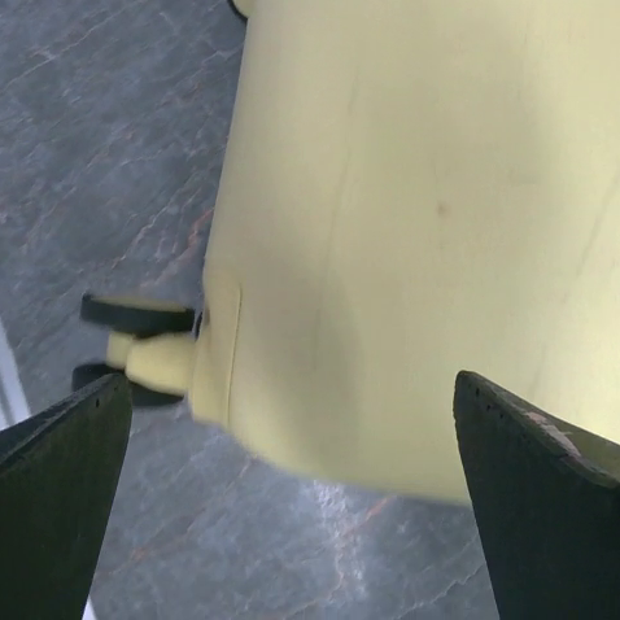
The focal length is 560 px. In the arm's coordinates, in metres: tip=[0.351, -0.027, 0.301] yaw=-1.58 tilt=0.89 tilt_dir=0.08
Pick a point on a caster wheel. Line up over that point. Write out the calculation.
Caster wheel: pixel (144, 318)
Where the gripper would land: (313, 357)
Offset right in the image ≈ -0.077 m
Offset up in the image ≈ 0.016 m
Image right, in the arm's axes = (cos(yaw), sin(yaw)) = (cos(-1.58), sin(-1.58)) = (-0.009, -1.000)
Image up, in the arm's axes = (-sin(yaw), cos(yaw)) = (1.000, -0.009)
Move = offset right * image right + offset up * image up = -0.077 * (-0.009, -1.000) + 0.016 * (1.000, -0.009) = (0.017, 0.077) m
Target = tip + move = (0.351, -0.027) + (0.017, 0.077) = (0.368, 0.050) m
Distance to move = sqrt(0.017^2 + 0.077^2) = 0.079 m
Lined up to begin with (within 0.02 m)? 0.079 >= 0.02, so no
